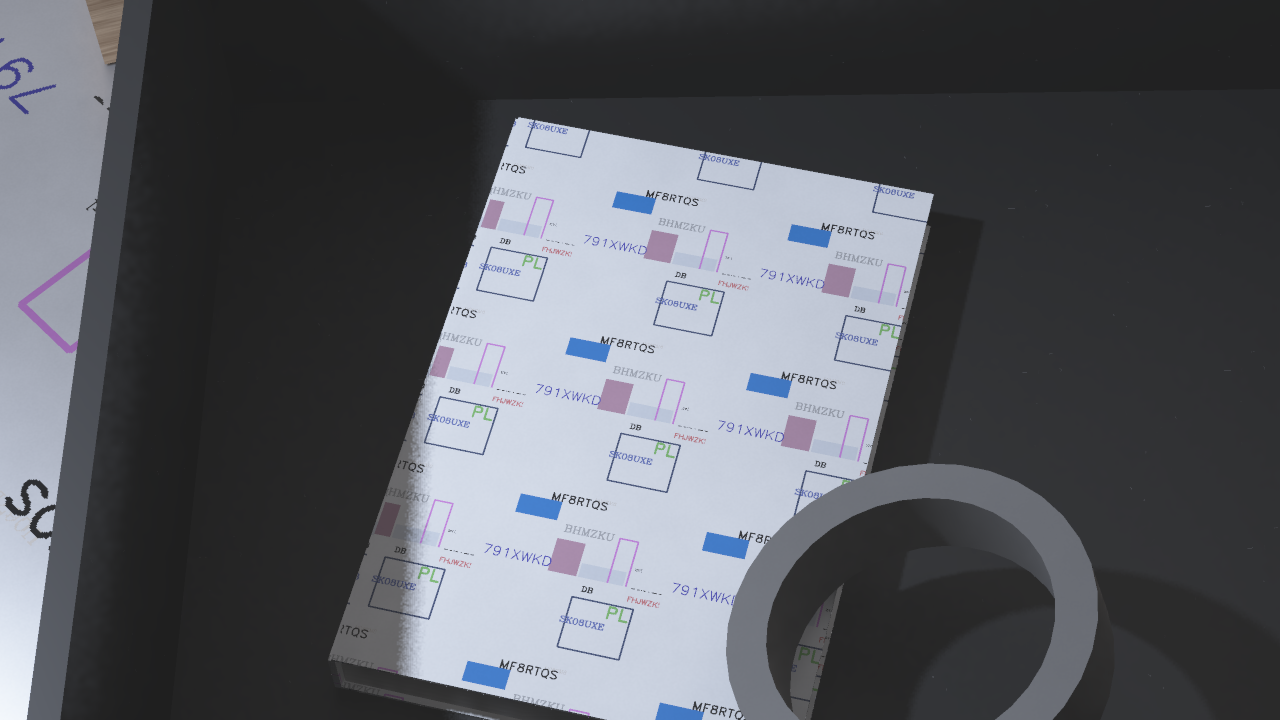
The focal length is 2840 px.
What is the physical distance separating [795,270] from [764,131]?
0.221 feet

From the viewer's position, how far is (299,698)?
0.784m

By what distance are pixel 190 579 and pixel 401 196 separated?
5.64 inches

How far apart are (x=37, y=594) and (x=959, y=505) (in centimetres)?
26.4

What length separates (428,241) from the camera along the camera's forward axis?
0.865 meters

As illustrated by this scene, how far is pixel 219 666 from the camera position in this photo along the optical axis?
0.790m

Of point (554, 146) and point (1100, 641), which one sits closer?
point (1100, 641)

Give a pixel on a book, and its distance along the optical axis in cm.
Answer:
[628,428], 80.7 cm

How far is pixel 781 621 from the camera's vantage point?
75.3cm

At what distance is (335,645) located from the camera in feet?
2.538

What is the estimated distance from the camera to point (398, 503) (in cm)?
79.6

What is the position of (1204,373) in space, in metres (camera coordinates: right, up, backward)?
(0.165, -0.004, -0.831)

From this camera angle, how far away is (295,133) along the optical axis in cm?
88.9

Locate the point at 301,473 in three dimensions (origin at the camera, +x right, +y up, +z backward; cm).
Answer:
(-9.8, -3.3, -82.3)

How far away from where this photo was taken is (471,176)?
2.881ft

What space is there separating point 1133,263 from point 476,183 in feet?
0.662

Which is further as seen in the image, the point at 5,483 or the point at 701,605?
the point at 5,483

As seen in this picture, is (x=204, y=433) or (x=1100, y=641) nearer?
(x=1100, y=641)
